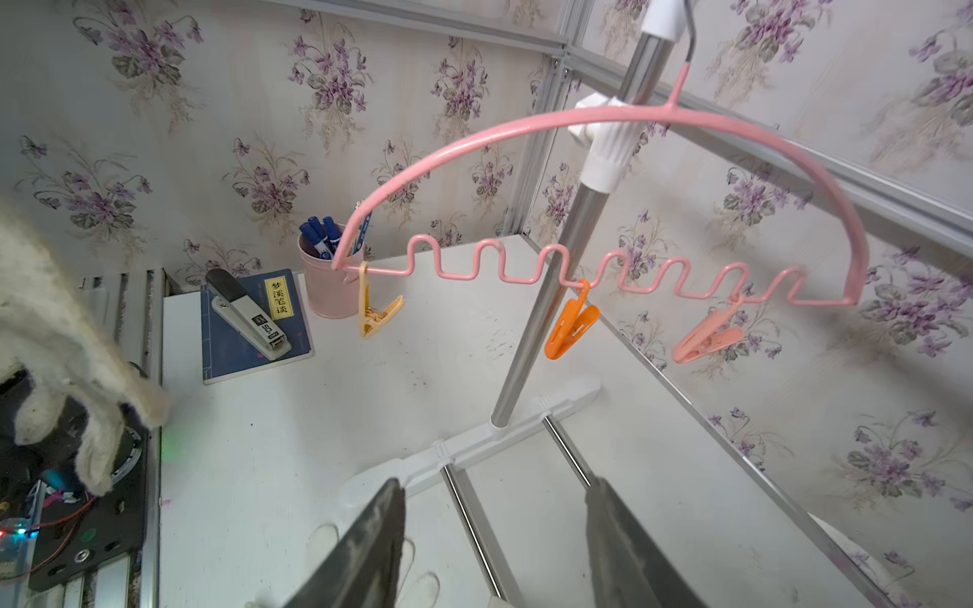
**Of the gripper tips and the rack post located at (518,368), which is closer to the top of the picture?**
The rack post located at (518,368) is closer to the top edge than the gripper tips.

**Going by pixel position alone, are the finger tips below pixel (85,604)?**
No.

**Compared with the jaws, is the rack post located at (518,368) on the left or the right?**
With the gripper as reference, the rack post located at (518,368) sits to the right.

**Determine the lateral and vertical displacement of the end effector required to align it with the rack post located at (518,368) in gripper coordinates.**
Aligning the claw with the rack post located at (518,368) in gripper coordinates takes 1.1 inches right and 5.4 inches down.

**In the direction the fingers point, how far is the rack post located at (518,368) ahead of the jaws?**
Along the tool axis, the rack post located at (518,368) sits beyond the tool tip by 9.4 inches.

